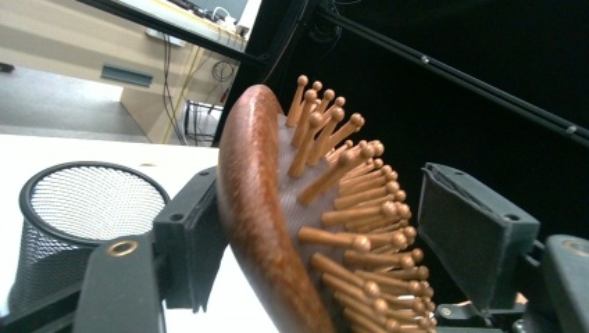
- Based on this photo, what's the distance between the spot at pixel x=49, y=151 and the spot at pixel x=127, y=99, in mm? Use a full sentence.
- The estimated distance from the spot at pixel x=127, y=99 to the spot at pixel x=49, y=151 is 1685mm.
- Which one is more in the foreground, the spot at pixel x=127, y=99 or the spot at pixel x=31, y=192? Use a full sentence.
- Between the spot at pixel x=127, y=99 and the spot at pixel x=31, y=192, the one more in the foreground is the spot at pixel x=31, y=192.
- What distance is there between the spot at pixel x=250, y=58 and the spot at pixel x=31, y=192, in mm? Use a full sentence.
- As the crow flies, the spot at pixel x=250, y=58 to the spot at pixel x=31, y=192 is 1240mm.
- i need the depth for the spot at pixel x=227, y=294
Report lengths in mm. Use a full sentence.
- The camera sees the spot at pixel x=227, y=294 at a depth of 306mm.
- Figure out whether the spot at pixel x=49, y=151 or the spot at pixel x=250, y=58 is nearer the camera. Use a full sentence.
- Of the two, the spot at pixel x=250, y=58 and the spot at pixel x=49, y=151, the one nearest the camera is the spot at pixel x=49, y=151.
- which is nearer, the spot at pixel x=404, y=18 or the spot at pixel x=86, y=219
Use a full sentence.
- In the depth comparison of the spot at pixel x=404, y=18 and the spot at pixel x=86, y=219, the closer one is the spot at pixel x=86, y=219.
